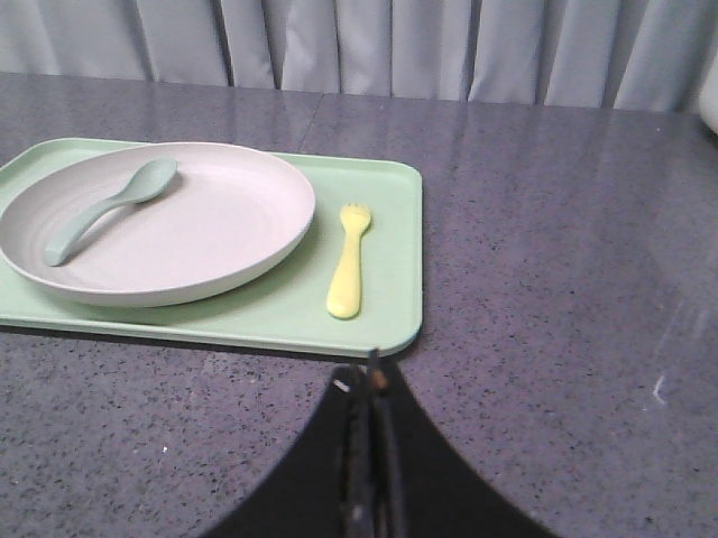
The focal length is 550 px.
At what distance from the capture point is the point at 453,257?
1.408 ft

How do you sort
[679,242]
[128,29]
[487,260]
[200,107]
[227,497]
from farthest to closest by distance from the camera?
[128,29]
[200,107]
[679,242]
[487,260]
[227,497]

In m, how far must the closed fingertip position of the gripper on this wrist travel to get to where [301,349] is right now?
0.21

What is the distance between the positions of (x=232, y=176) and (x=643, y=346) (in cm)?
35.9

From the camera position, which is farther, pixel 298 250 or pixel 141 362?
pixel 298 250

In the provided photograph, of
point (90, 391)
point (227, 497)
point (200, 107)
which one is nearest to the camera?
point (227, 497)

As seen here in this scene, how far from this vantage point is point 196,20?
720 mm

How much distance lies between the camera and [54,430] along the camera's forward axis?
11.29 inches

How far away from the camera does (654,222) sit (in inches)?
18.91

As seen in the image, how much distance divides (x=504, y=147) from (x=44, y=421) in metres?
0.50

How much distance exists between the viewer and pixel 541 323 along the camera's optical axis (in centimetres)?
36.6

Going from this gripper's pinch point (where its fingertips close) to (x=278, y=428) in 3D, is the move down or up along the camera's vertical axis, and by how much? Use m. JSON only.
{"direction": "down", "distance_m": 0.059}

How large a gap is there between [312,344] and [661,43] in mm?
619

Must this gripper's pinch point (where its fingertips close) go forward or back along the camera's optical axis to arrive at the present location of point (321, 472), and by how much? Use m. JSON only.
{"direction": "back", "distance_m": 0.042}

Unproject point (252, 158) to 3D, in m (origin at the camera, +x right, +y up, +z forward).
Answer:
(-0.094, 0.089, 0.506)

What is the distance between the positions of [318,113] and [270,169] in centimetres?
21.4

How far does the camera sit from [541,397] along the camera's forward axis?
0.31 meters

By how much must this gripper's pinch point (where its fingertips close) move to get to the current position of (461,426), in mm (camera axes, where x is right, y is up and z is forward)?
(54, -59, 178)

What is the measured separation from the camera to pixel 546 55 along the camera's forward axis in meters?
0.71

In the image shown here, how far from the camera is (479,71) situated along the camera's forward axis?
726 millimetres

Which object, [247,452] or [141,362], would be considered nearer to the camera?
[247,452]

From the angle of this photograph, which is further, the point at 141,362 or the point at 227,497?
the point at 141,362

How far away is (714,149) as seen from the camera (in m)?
0.62

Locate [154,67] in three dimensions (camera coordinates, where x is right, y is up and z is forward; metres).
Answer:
(-0.275, 0.258, 0.761)

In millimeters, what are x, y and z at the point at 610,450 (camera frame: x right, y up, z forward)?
(131, -99, 286)

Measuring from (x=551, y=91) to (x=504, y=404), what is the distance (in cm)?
54.1

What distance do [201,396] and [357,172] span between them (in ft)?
0.98
